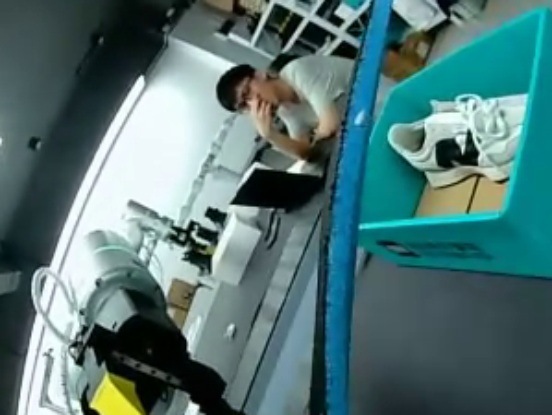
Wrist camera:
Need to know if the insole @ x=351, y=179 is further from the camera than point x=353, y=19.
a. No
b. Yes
a

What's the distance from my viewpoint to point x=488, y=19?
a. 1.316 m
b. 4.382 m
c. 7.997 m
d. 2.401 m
d

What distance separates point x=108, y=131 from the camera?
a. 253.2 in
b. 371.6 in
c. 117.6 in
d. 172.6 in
d

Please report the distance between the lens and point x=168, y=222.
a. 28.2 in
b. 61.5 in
b

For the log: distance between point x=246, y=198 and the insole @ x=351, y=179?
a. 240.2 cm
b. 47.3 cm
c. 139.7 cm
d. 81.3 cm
c

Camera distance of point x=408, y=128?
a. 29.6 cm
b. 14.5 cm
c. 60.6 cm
c

